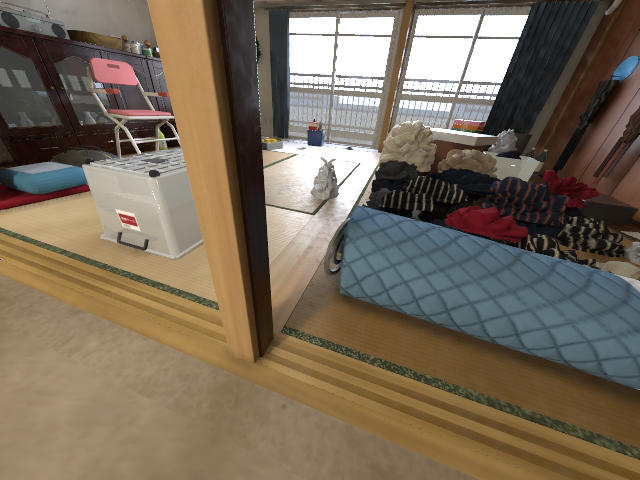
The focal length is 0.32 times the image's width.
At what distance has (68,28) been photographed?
2072 mm

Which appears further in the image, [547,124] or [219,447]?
[547,124]

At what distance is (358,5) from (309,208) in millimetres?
3204

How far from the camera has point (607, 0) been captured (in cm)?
235.4

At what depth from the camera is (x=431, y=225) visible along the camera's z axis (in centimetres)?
81.4

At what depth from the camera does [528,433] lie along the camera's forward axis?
0.51 meters

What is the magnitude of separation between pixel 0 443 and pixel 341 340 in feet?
2.41

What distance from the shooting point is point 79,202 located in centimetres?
134.6

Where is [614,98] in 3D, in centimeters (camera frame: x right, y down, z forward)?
(264.7, -127.2, 204.1)

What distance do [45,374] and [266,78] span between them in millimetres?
4398

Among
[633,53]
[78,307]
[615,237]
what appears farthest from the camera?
[633,53]

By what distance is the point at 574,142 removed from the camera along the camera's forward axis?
7.547 ft

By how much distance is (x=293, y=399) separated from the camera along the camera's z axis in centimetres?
54.5

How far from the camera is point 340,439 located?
486 mm

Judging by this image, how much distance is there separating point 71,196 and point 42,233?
50.8 centimetres

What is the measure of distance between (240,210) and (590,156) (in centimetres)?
330.6

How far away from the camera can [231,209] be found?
1.221 feet

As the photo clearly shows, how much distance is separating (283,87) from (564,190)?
369.3 cm

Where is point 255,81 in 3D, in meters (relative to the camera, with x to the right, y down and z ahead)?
(-0.096, -0.237, 0.340)

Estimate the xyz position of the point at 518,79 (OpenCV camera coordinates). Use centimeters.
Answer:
(235.6, -190.5, 269.5)

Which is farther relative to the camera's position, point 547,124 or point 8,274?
point 547,124

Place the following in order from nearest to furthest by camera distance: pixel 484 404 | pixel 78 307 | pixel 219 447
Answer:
pixel 219 447, pixel 484 404, pixel 78 307
